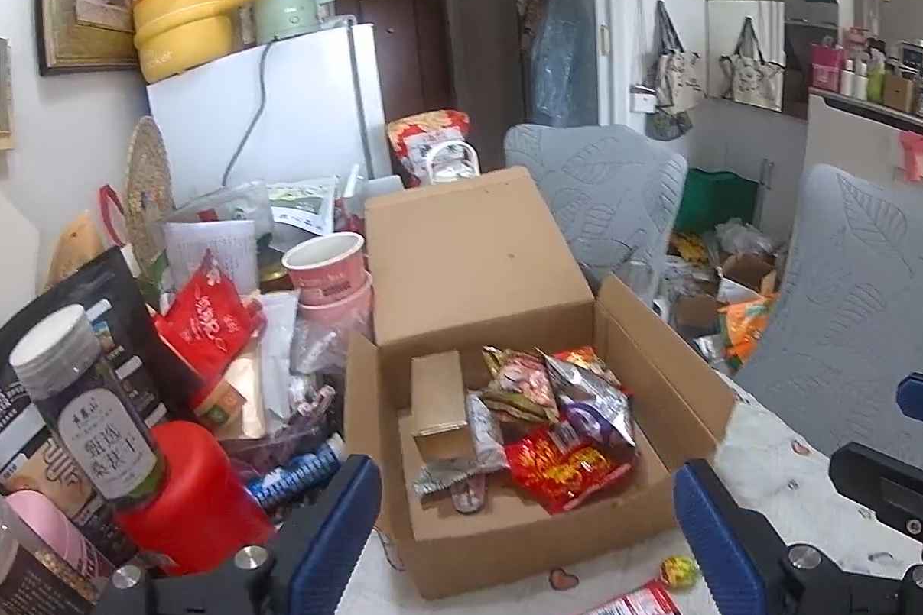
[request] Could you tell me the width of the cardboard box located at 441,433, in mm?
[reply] 45mm
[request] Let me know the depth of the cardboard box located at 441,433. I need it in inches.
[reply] 14.0in
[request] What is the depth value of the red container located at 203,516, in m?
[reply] 0.234m
